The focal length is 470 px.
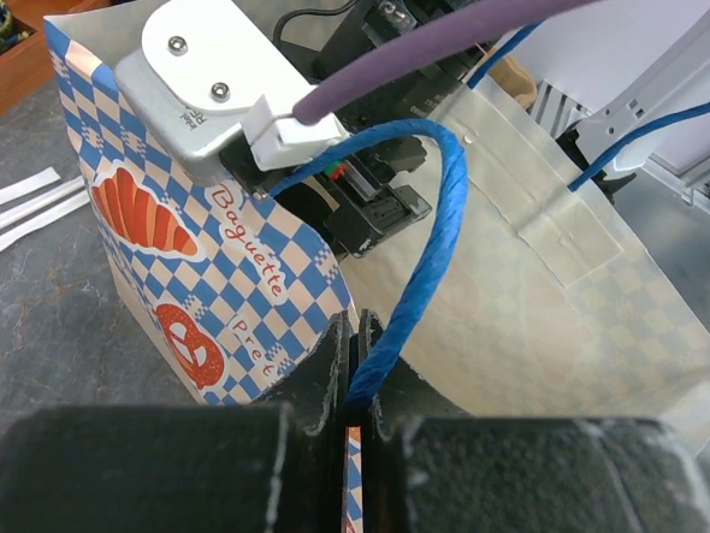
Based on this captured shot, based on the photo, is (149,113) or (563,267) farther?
(563,267)

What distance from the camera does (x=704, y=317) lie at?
0.64 m

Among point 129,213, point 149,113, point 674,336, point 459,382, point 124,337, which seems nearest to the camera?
point 149,113

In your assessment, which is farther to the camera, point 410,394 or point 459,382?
point 459,382

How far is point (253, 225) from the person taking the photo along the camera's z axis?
0.579 ft

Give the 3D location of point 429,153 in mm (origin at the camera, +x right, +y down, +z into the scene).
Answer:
(43, -66, 274)

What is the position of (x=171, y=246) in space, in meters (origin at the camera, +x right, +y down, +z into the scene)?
(-0.081, -0.009, 0.208)

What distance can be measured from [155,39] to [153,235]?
96mm

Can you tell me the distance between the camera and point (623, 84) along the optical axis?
72.6cm

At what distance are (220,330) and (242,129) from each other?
110 mm

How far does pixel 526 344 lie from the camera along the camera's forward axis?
0.30m

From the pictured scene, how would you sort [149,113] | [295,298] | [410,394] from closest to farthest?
[410,394] → [149,113] → [295,298]

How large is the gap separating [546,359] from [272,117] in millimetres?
239

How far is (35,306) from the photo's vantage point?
1.232ft

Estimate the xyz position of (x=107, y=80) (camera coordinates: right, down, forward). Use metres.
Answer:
(-0.087, -0.065, 0.165)

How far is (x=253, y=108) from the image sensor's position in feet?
0.44

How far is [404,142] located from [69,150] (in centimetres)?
37.0

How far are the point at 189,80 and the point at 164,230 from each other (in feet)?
0.29

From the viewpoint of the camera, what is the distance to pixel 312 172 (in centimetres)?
15.4

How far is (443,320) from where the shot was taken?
0.33m

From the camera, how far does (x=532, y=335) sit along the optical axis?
29.4 cm

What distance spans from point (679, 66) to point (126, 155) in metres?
0.41

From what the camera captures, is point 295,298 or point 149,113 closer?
point 149,113
